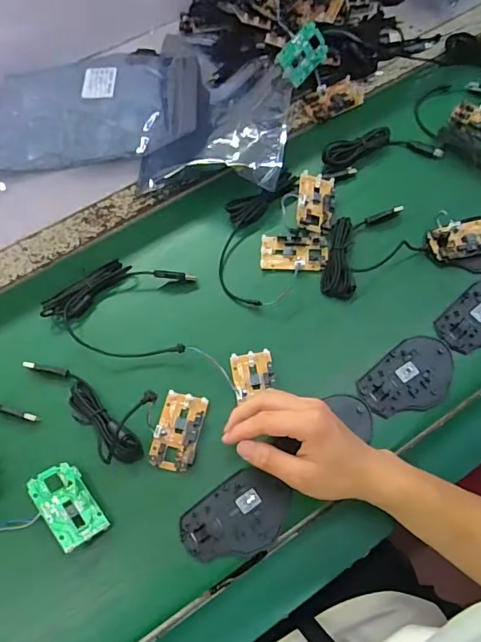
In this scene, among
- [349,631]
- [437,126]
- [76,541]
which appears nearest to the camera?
[76,541]

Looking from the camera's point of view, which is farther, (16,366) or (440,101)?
(440,101)

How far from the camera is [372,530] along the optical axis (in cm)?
42.7

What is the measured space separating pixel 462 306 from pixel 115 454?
415 millimetres

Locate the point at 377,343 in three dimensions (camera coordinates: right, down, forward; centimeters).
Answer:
(15.3, 2.6, 51.6)

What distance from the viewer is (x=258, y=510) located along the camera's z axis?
44.4 centimetres

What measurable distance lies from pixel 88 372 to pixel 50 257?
6.37 inches

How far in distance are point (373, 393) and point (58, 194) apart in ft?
1.574

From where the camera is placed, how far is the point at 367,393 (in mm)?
491

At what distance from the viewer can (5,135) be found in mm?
635

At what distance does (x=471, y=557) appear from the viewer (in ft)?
1.243

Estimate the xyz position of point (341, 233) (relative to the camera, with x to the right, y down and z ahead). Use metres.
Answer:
(0.121, -0.102, 0.567)

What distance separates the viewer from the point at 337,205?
599 mm

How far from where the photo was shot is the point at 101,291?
56.5cm

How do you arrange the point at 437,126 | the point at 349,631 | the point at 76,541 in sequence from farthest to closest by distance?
the point at 437,126 > the point at 349,631 > the point at 76,541

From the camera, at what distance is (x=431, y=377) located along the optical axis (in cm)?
49.1

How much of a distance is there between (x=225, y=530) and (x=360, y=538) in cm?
13.0

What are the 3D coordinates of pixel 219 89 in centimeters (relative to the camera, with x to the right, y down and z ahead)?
(-2.7, -31.6, 68.7)

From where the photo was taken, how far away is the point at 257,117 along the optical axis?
62.4cm

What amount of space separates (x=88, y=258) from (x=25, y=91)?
23.5 cm

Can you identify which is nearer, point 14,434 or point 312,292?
point 14,434

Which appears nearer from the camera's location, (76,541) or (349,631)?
(76,541)

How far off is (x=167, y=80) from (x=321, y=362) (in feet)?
1.443
